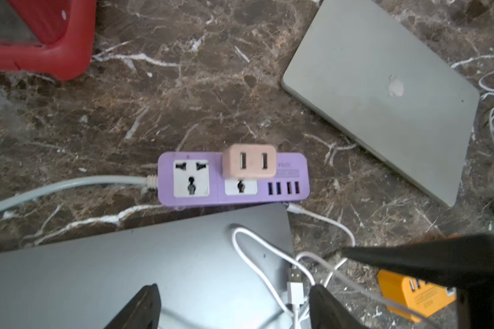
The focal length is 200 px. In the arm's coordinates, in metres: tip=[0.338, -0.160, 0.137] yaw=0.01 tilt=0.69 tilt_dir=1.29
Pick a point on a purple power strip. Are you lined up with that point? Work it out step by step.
Purple power strip: pixel (288, 186)
Spot straight below the gripper: (205, 257)
Offset right in the picture ≈ 0.088 m
Offset up in the picture ≈ 0.067 m
Picture right, in the arm's axes = (cos(yaw), sin(yaw)) = (cos(0.01), sin(0.01)) = (1.000, 0.010)
Picture up, in the arm's axes = (-sin(yaw), cos(yaw)) = (-0.010, 1.000)
Move = offset right × picture right + offset up × picture up = 0.088 × (1.000, 0.010) + 0.067 × (-0.010, 1.000) = (0.087, 0.068) m
Target = tip + move = (0.338, -0.160) + (0.087, 0.068) = (0.425, -0.092) m
Length of the move = √(0.087² + 0.068²) = 0.110 m
Lined up (within 0.02 m)? 0.110 ≥ 0.02, so no
